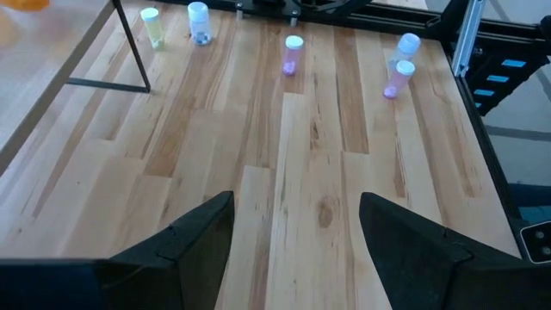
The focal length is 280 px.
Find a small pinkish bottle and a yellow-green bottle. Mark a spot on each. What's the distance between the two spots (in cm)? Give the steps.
Small pinkish bottle: pixel (405, 70), depth: about 41.9 cm
Yellow-green bottle: pixel (151, 25), depth: about 43.7 cm
Offset across the image: about 39.9 cm
Depth offset = 43.7 - 41.9 = 1.8 cm
Straight-line distance = sqrt(offset across the image^2 + depth offset^2) = sqrt(39.9^2 + 1.8^2) = 39.9 cm
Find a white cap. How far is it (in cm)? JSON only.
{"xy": [294, 41], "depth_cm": 42.6}
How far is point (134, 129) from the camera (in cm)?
38.6
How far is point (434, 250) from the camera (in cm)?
6.5
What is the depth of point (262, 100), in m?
0.436
